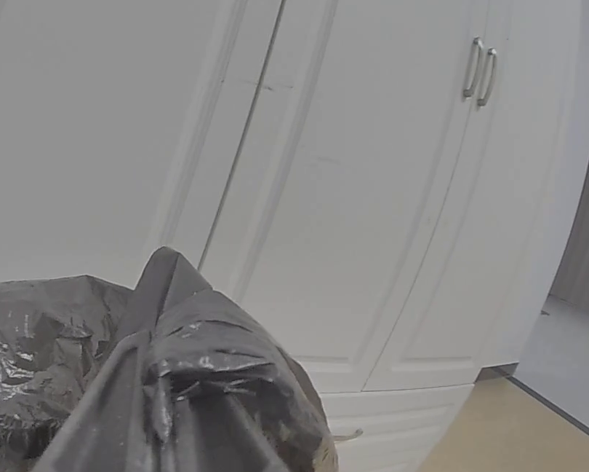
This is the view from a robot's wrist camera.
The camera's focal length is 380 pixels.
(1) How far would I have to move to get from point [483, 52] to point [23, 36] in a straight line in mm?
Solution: 719 mm
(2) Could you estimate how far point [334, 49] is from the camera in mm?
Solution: 481 mm
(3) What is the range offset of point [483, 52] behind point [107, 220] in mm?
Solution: 210 mm
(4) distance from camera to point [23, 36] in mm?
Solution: 292 mm
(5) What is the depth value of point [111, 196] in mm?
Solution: 403 mm
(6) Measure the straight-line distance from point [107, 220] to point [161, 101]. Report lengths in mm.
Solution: 157 mm
